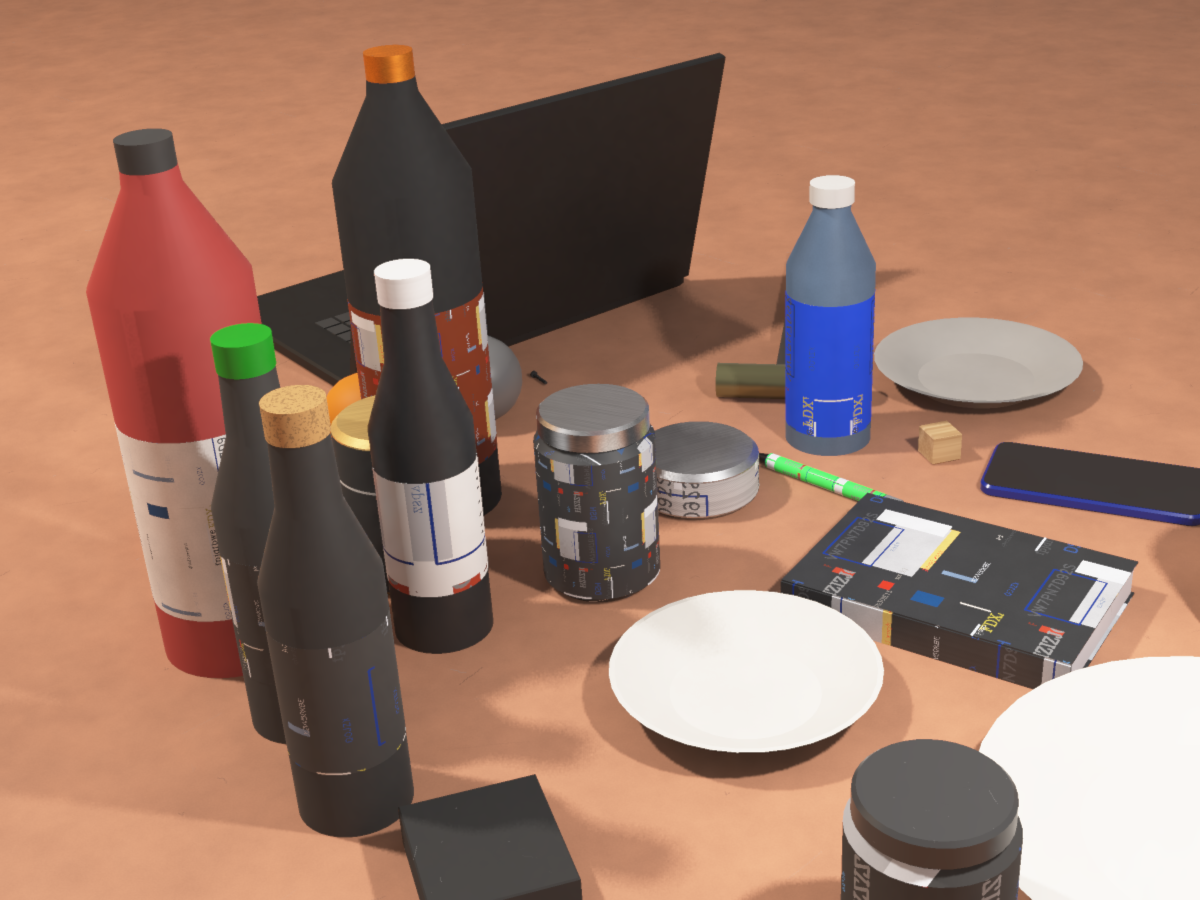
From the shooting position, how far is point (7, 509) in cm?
111.2

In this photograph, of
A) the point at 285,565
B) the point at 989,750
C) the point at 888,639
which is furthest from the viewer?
the point at 888,639

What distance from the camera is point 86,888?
76.7cm

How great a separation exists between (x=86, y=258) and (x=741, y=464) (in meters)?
0.823

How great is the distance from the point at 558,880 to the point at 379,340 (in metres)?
0.403

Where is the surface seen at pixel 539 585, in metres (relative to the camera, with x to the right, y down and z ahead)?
(-0.038, 0.085, 0.987)

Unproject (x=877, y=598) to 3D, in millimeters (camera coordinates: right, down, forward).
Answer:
(162, 86, 914)

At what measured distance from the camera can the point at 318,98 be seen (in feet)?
6.752

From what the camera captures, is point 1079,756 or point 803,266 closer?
point 1079,756

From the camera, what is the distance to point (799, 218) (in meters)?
1.557

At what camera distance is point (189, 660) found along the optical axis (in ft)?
3.006

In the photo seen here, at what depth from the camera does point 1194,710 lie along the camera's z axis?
0.827 m

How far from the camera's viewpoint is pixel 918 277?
4.609ft

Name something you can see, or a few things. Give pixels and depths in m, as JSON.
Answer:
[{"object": "pen", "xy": [817, 477], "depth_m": 1.074}, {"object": "bottle", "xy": [329, 632], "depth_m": 0.732}]

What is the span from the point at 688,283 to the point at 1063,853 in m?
0.773

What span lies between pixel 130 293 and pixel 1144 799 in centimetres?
57.3

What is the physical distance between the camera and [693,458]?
1.052 metres

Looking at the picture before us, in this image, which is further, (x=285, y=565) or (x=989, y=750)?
(x=989, y=750)
